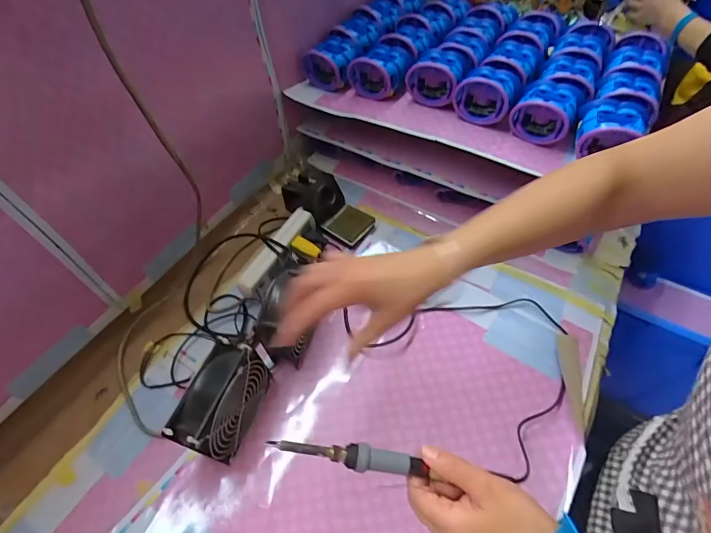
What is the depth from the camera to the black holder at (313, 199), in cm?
68.6
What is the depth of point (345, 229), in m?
0.661
